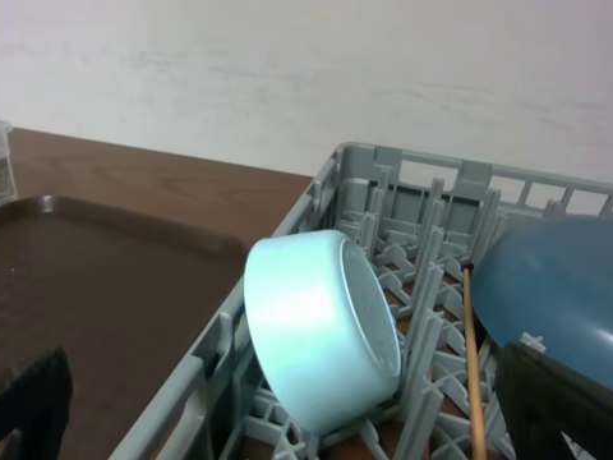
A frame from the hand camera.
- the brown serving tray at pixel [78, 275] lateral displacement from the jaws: left by 19.6cm
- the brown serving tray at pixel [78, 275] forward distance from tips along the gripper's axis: 25.9cm
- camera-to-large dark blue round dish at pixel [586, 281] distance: 25.4cm
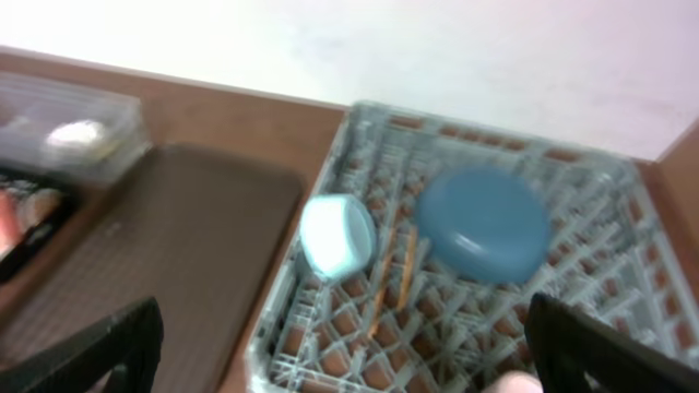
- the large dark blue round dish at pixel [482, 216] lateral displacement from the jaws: right by 18.3cm
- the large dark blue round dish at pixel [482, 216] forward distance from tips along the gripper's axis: 35.7cm
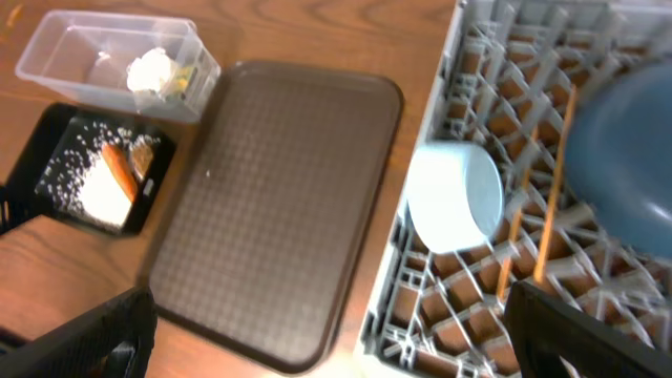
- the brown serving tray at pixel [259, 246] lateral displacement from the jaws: left by 10.2cm
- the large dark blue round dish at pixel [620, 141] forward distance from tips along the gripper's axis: 22.9cm
